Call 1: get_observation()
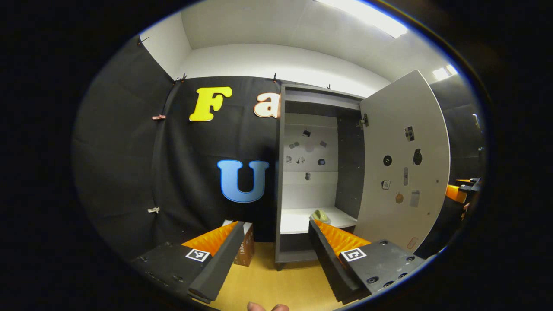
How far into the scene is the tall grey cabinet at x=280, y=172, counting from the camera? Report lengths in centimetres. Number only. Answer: 45.4
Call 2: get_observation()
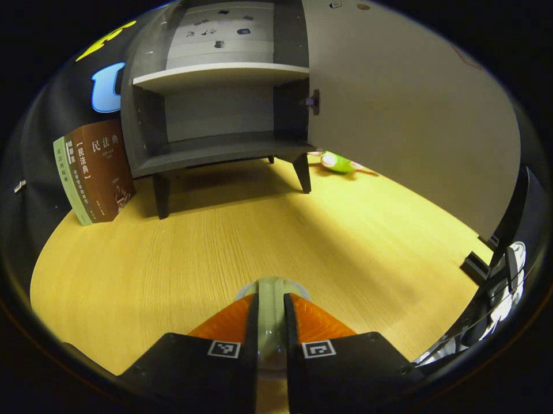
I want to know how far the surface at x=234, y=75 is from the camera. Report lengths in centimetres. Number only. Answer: 28.9
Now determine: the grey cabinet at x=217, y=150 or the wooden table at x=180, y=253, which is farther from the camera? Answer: grey cabinet
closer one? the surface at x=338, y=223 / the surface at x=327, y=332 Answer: surface at x=327, y=332
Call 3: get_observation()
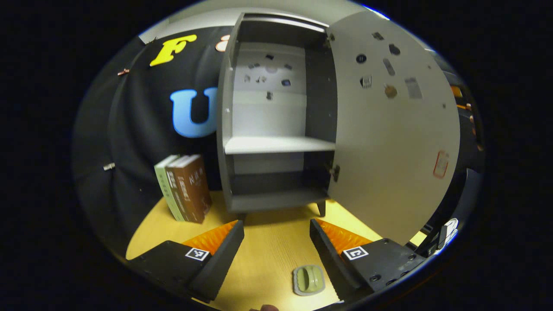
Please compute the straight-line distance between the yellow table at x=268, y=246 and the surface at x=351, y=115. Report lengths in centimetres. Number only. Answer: 51.3
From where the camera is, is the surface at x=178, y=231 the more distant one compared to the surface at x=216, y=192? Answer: No
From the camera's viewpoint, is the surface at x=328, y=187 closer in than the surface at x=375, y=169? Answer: No
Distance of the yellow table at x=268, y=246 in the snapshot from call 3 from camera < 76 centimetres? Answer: Yes
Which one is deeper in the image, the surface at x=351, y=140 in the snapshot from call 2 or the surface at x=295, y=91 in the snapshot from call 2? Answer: surface at x=295, y=91 in the snapshot from call 2
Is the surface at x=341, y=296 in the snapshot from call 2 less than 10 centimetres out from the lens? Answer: No
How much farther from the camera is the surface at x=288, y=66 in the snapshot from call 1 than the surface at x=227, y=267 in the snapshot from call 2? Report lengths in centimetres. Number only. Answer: 78.3
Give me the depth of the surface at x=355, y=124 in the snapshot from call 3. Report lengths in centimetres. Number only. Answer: 32.3
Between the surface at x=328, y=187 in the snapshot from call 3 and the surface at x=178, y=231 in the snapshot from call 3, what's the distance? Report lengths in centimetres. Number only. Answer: 60.2
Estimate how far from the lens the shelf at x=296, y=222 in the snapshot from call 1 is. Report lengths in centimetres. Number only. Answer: 54.8
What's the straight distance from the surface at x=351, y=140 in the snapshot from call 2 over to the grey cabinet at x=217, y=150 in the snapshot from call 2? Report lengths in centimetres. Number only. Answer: 23.0
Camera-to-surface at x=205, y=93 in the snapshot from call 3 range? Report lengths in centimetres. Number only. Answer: 59.8
